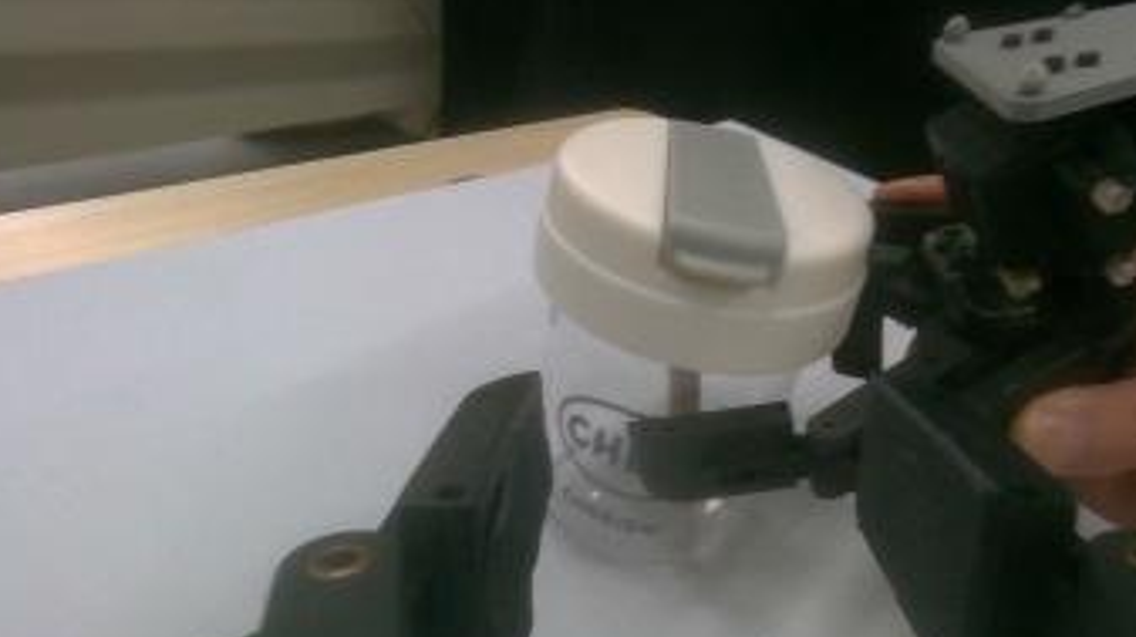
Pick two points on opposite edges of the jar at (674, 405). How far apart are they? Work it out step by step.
Actual span ≈ 12.4 cm
Edge pixels: (649, 560), (721, 131)
Span in the image = √((721 - 649)² + (560 - 131)²) = 435 px
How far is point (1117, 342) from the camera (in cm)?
16.5
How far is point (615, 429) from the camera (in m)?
0.188
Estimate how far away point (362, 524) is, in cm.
22.0
